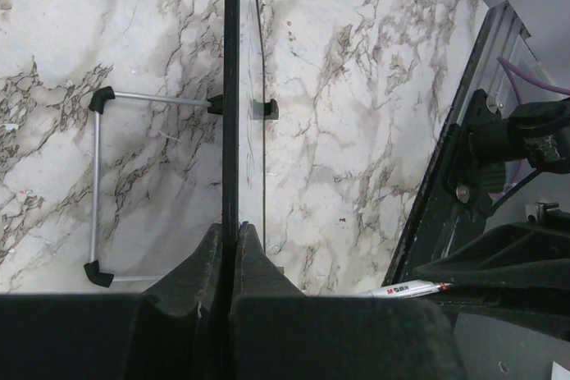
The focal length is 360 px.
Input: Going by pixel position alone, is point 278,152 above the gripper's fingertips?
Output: yes
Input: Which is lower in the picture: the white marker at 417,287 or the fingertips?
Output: the white marker at 417,287
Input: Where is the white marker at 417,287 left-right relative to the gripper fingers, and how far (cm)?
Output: 11.8 to the right
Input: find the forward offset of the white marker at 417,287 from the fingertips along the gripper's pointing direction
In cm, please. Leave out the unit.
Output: 1.7
